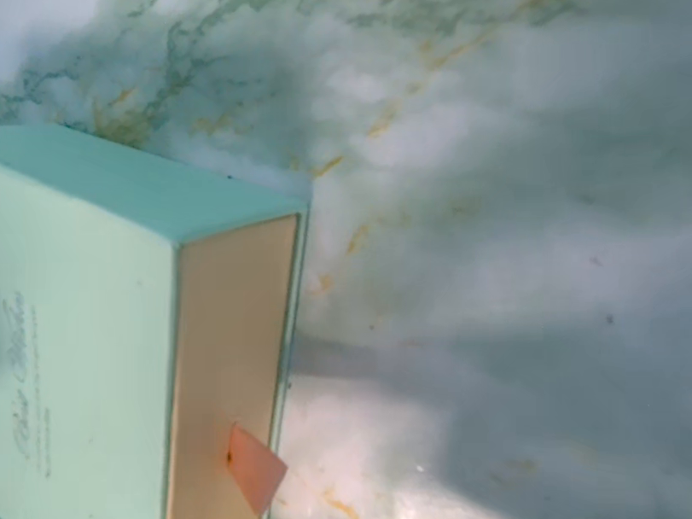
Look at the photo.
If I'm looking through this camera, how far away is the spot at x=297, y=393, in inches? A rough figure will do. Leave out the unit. 5
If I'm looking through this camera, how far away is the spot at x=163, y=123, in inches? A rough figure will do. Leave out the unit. 5
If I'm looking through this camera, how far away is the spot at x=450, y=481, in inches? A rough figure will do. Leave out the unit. 4
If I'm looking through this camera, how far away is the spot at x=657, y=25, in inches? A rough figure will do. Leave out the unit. 3
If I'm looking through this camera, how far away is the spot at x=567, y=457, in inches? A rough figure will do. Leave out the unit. 4
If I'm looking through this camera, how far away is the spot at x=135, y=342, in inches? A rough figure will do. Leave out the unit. 4
